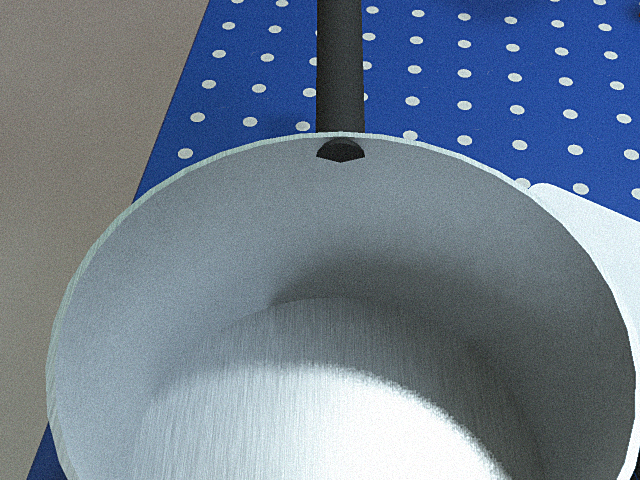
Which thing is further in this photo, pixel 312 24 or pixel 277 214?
pixel 312 24

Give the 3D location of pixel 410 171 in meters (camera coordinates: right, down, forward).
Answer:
(0.039, -0.030, 0.336)

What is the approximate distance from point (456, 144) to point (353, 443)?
0.221 m

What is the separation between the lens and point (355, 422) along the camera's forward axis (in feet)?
1.192

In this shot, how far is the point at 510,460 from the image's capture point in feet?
1.154

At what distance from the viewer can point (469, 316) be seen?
1.242 feet

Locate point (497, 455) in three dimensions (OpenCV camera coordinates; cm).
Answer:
(8.1, 9.8, 35.3)

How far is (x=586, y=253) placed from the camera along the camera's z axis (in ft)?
0.946

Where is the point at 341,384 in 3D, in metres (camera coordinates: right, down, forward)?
(0.010, 0.070, 0.377)

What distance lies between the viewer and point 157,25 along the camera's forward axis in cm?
206.8

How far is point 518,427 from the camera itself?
0.363 meters

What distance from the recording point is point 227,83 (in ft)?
1.753

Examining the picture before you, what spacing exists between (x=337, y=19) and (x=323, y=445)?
0.651ft

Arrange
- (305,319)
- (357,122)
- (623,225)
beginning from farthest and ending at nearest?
(623,225) → (305,319) → (357,122)

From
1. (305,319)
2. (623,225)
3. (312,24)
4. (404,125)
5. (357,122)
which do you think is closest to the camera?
(357,122)

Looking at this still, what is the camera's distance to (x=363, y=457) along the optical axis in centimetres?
35.2

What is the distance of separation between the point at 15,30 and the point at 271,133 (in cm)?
179.6

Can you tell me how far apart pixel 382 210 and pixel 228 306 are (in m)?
0.093

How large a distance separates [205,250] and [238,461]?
0.317 ft

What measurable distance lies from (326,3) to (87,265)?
176mm

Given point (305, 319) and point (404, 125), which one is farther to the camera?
point (404, 125)

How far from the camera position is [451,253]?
359 millimetres

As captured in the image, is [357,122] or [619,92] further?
[619,92]
